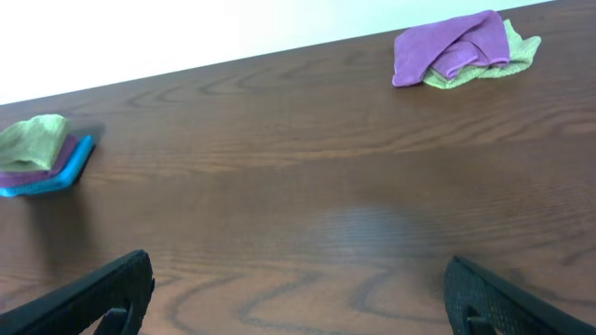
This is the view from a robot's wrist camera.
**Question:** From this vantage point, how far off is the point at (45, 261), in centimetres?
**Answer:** I'd say 48.7 cm.

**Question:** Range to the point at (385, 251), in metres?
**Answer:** The depth is 0.368 m.

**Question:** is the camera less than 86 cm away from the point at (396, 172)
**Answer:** yes

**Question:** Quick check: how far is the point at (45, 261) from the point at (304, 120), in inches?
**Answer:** They're about 19.2 in apart.

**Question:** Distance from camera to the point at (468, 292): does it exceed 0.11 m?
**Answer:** no

